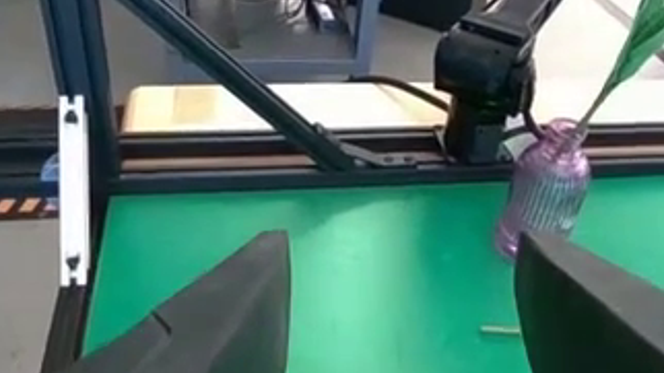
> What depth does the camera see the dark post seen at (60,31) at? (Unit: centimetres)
50.7
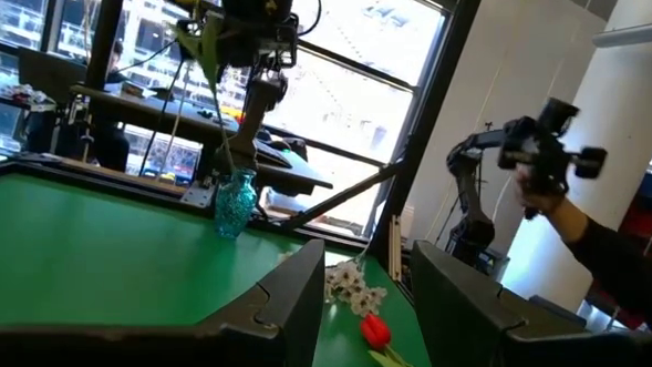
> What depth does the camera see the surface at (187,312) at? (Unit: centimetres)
44.4
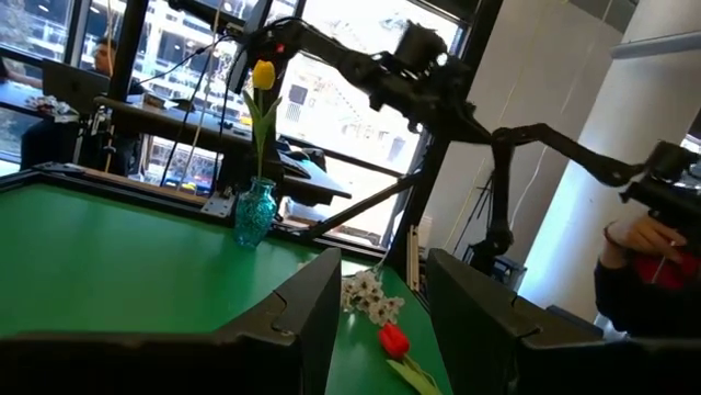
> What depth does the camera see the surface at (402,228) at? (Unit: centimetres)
86.4
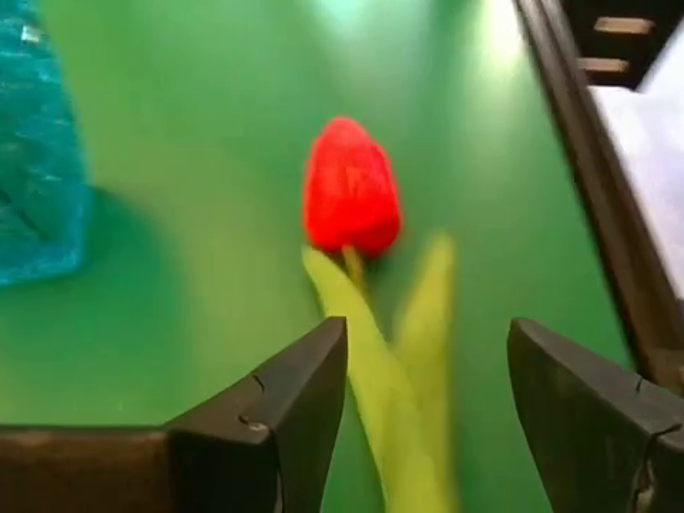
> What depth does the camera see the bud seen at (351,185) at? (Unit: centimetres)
15.7
